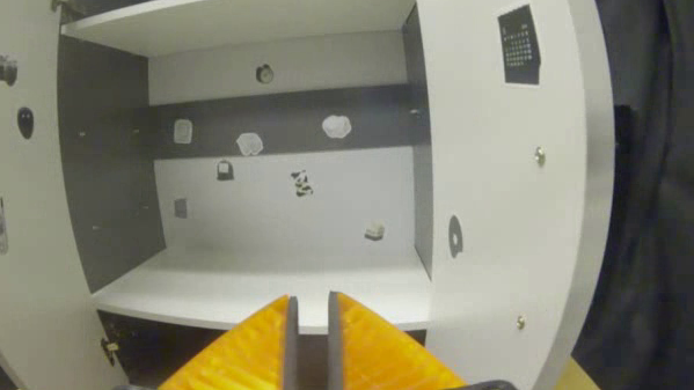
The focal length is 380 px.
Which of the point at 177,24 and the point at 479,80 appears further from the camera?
the point at 177,24

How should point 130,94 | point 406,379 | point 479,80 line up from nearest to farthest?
point 406,379
point 479,80
point 130,94

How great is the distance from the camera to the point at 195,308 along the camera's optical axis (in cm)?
49.9

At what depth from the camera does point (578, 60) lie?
0.109m

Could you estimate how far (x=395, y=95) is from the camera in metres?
0.648

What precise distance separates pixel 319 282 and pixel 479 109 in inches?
18.67

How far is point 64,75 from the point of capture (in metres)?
0.382

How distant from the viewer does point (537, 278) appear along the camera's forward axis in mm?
164

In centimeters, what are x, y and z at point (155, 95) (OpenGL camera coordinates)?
(-37.3, 21.3, -63.0)

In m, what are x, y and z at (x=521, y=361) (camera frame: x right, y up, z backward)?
(0.099, -0.109, -0.173)

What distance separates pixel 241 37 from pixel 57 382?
69.4 centimetres

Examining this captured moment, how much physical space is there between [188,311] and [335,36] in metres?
0.580

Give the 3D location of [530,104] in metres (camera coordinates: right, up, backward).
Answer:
(0.089, 0.045, -0.158)

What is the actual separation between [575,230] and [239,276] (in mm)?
586

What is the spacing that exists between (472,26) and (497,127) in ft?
0.261

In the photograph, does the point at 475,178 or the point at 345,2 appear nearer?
the point at 475,178

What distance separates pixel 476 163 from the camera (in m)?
0.251

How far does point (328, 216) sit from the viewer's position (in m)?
0.715

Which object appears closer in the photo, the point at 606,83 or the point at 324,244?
the point at 606,83

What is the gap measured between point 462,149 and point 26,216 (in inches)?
19.43

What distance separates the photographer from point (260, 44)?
2.013ft

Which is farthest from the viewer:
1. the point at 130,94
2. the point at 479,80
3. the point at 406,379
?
the point at 130,94

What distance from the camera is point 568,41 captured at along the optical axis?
112 millimetres
